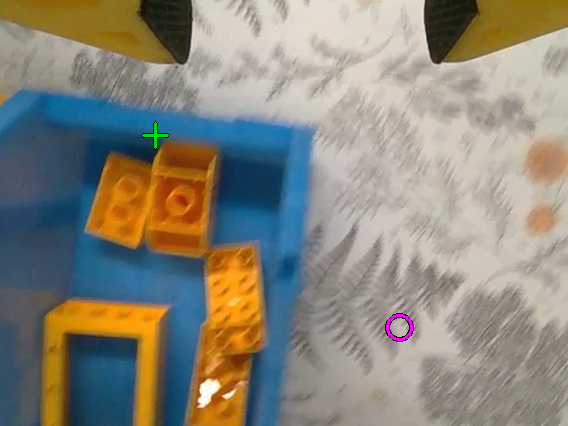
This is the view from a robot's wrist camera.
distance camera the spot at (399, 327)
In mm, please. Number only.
330
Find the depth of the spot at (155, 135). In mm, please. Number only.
269
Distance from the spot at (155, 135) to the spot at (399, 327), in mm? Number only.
196
